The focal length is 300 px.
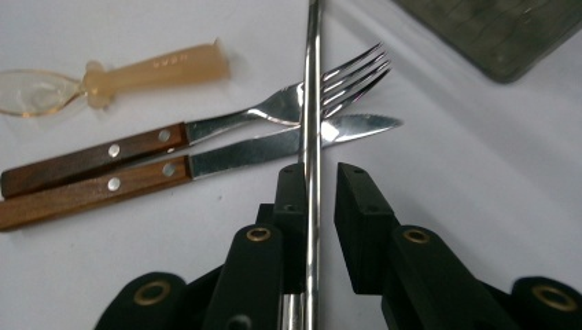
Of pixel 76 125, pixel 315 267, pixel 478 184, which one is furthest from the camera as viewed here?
pixel 76 125

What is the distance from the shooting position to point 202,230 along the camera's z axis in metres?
0.14

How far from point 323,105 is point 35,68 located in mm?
175

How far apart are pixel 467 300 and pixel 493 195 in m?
0.11

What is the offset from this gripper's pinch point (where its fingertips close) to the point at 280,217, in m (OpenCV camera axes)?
(-0.011, 0.006, -0.039)

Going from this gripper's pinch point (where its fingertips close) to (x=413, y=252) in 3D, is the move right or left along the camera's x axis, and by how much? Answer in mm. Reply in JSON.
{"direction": "right", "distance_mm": 17}

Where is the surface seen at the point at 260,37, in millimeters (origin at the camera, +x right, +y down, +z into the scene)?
(-17, -72, 169)

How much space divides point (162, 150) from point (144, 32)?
0.08 metres

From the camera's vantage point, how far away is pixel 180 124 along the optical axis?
151mm

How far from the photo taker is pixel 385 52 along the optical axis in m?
0.16

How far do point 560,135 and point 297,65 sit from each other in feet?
0.43

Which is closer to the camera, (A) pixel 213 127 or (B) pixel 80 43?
(A) pixel 213 127

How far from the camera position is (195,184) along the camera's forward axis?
15.2 cm

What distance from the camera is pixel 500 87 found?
15.0cm

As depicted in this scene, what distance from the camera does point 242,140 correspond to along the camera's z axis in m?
0.15

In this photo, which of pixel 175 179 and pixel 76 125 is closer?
pixel 175 179

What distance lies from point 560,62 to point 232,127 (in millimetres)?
170

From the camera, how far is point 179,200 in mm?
151

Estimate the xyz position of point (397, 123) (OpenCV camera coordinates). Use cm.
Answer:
(5.4, -2.1, 15.0)

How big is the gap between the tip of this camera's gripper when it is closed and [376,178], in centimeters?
4.5

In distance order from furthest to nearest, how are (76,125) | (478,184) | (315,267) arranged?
(76,125), (478,184), (315,267)

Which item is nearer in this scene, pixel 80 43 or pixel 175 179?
pixel 175 179

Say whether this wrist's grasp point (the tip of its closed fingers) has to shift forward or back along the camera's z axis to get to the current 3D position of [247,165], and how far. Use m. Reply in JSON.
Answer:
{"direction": "forward", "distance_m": 0.036}

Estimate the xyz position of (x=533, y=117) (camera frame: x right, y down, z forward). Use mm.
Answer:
(118, -23, 144)

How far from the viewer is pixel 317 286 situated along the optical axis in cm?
11.7

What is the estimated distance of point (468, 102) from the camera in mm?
149

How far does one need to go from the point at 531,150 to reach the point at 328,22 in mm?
121
